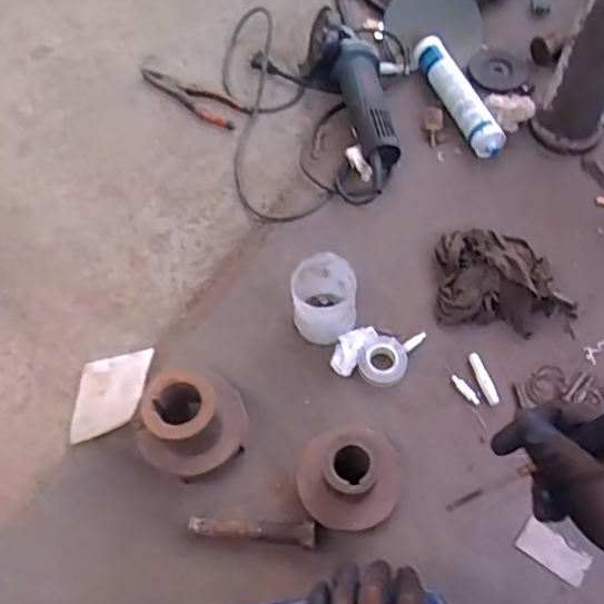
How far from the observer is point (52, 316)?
0.905 meters

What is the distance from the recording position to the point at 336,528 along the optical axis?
704mm

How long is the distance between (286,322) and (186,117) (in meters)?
0.428

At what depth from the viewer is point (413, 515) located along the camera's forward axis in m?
0.725

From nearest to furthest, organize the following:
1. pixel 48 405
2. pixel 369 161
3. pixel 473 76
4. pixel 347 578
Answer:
pixel 347 578 → pixel 48 405 → pixel 369 161 → pixel 473 76

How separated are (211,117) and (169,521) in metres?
0.642

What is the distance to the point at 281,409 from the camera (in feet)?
2.575

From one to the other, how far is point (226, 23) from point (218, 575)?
3.048ft

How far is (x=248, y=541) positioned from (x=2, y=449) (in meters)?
0.327

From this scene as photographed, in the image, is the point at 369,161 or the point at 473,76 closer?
the point at 369,161

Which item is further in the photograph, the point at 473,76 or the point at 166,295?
the point at 473,76

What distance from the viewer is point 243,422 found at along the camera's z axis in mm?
772

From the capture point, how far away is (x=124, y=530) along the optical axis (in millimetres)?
723

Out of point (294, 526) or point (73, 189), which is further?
point (73, 189)

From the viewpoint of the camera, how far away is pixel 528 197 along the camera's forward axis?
95.7 centimetres

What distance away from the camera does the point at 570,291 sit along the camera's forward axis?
0.886 metres

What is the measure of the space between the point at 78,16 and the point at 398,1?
1.884 ft

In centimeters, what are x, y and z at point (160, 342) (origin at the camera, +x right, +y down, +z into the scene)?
(-18.4, 5.4, 86.3)

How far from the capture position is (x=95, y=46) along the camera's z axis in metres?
1.188

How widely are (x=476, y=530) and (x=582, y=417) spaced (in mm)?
332

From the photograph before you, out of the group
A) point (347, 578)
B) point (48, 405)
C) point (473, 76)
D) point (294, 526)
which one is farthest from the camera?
point (473, 76)

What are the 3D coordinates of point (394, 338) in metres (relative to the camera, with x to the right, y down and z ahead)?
(0.120, 0.048, 0.825)

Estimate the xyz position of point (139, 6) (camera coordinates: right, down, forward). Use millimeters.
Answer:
(-290, -534, 1225)
